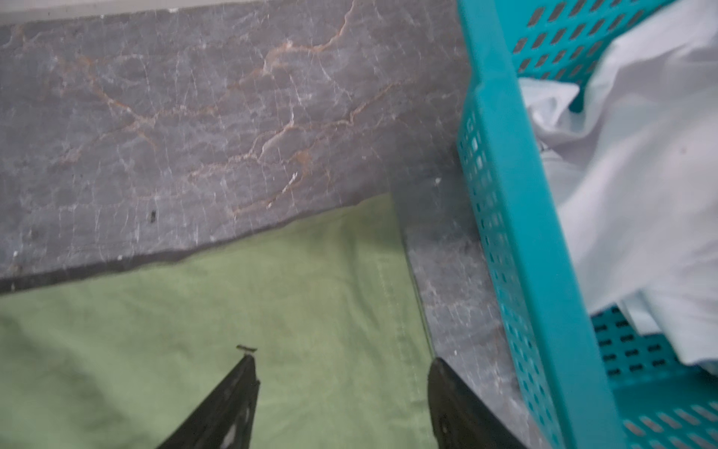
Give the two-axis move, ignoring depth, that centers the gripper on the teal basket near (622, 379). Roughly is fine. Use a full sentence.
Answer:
Getting the TCP in line with the teal basket takes 185 millimetres right and 74 millimetres down.
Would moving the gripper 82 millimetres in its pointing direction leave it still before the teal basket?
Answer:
No.
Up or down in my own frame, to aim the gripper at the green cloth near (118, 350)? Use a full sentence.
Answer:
For pointing at the green cloth near (118, 350), the required vertical shift in the gripper's frame is down.
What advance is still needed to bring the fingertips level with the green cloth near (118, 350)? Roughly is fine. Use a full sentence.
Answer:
For the fingertips to be even with the green cloth, the arm must advance 64 millimetres.
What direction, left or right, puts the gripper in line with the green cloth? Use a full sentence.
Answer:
For alignment with the green cloth, the direction of travel is left.
